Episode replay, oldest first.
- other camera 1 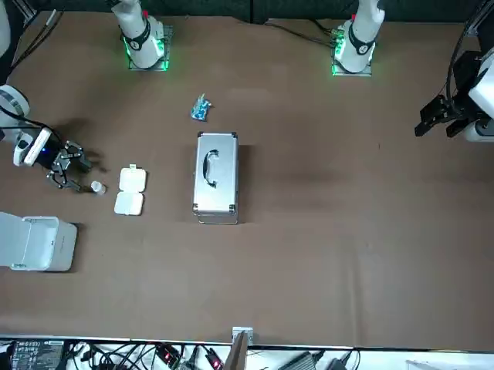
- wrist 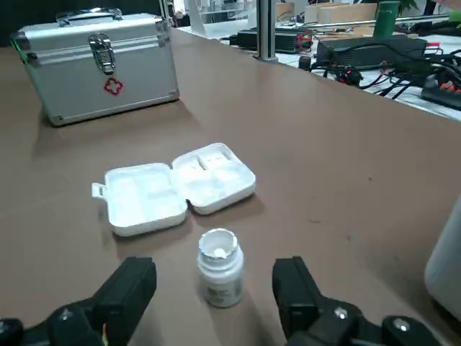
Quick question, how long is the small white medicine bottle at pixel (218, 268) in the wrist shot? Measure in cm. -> 6.0 centimeters, roughly.
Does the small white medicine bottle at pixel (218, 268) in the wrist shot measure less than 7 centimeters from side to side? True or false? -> True
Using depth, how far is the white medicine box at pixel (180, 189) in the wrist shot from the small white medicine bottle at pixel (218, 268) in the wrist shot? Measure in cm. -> ~14.1 centimeters
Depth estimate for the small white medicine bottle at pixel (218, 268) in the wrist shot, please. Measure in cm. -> Roughly 18.6 centimeters from the viewpoint.
